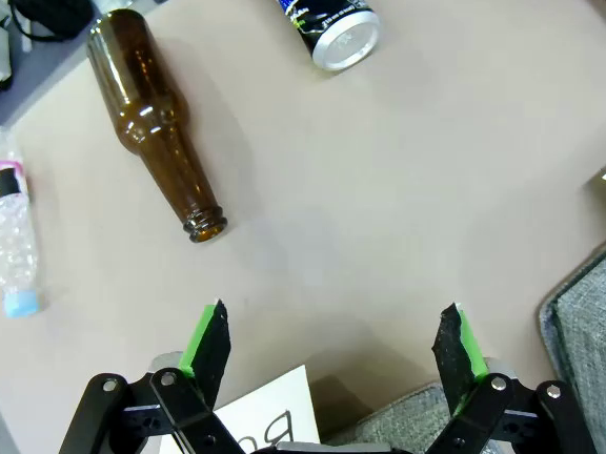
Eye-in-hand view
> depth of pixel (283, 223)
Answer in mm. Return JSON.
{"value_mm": 246}
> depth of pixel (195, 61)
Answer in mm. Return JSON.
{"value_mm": 267}
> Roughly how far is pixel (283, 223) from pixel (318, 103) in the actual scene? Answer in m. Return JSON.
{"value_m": 0.084}
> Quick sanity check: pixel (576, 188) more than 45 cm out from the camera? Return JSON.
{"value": false}
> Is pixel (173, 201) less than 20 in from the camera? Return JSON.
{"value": true}
